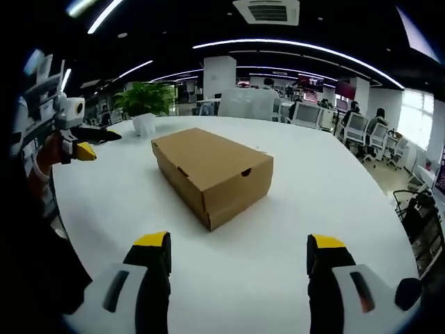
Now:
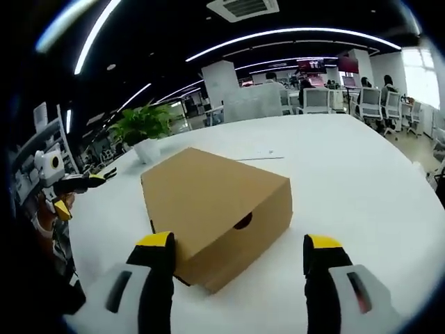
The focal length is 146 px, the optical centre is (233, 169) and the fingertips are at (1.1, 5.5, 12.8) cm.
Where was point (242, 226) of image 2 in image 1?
[245, 175]
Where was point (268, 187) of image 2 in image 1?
[258, 158]
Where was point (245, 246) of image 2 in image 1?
[240, 194]
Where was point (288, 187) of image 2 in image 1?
[271, 164]
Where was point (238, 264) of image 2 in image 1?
[231, 211]
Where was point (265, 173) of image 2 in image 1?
[257, 152]
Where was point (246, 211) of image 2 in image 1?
[247, 167]
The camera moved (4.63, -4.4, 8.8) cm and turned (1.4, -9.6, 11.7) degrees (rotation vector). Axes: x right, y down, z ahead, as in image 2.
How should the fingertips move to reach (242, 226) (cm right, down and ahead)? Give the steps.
In image 1: (245, 175)
Lens distortion: small
Without the rotation = (245, 175) rotated by (-1.4, 9.6, -11.7) degrees = (271, 174)
Shift in y = 174 - 226 = -52 px
Pixels from centre = 174 - 169 = 5 px
Depth = (focal length * move down - pixels from centre * move ahead) / shift = (146 * (-4.4) - 5 * 8.8) / (-52) = (-642.4 - 44) / (-52) = -686.4 / (-52) = 13.2 cm
Right of the camera: about 0.9 cm
Down from the camera: about 5.5 cm
From the fingertips = (right, down, depth) - fingertips = (0.9, 5.5, 13.2) - (1.1, 5.5, 12.8) = (-0.2, 0.0, 0.4) cm
Is that point where the fingertips would close? yes
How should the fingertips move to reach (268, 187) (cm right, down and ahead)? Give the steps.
In image 1: (258, 158)
Lens distortion: small
Without the rotation = (258, 158) rotated by (-1.4, 9.6, -11.7) degrees = (281, 154)
Shift in y = 154 - 187 = -33 px
Pixels from centre = 154 - 169 = -15 px
Depth = (focal length * move down - pixels from centre * move ahead) / shift = (146 * (-4.4) - (-15) * 8.8) / (-33) = (-642.4 - (-132)) / (-33) = -510.4 / (-33) = 15.5 cm
Right of the camera = (x - centre x) * depth / focal length = (268 - 233) * 15.5 / 146 = 3.7 cm
Down from the camera = (y - centre y) * depth / focal length = (187 - 169) * 15.5 / 146 = 1.9 cm
From the fingertips = (right, down, depth) - fingertips = (3.7, 1.9, 15.5) - (1.1, 5.5, 12.8) = (2.6, -3.6, 2.7) cm
Is that point where the fingertips would close? no
